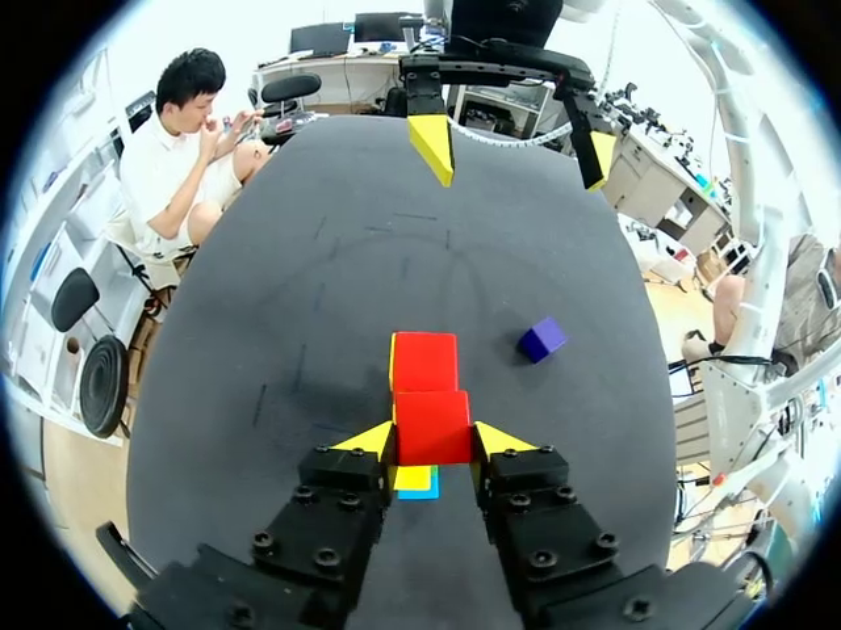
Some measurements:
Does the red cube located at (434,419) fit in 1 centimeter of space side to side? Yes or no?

no

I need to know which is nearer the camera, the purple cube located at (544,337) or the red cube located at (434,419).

the red cube

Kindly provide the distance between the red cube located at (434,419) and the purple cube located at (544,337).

roughly 182 millimeters

